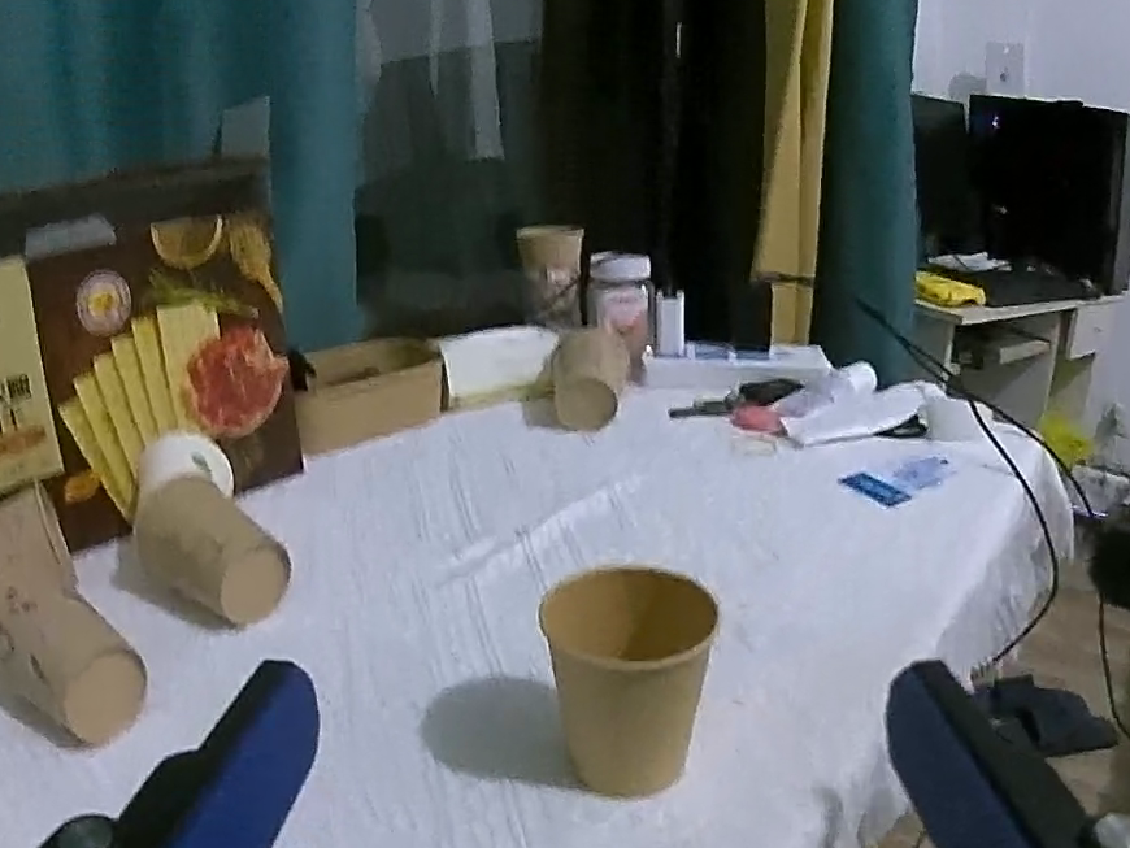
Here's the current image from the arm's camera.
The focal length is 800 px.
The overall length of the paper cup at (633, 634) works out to 9.5 centimetres.
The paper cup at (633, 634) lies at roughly 33.5 centimetres from the camera.
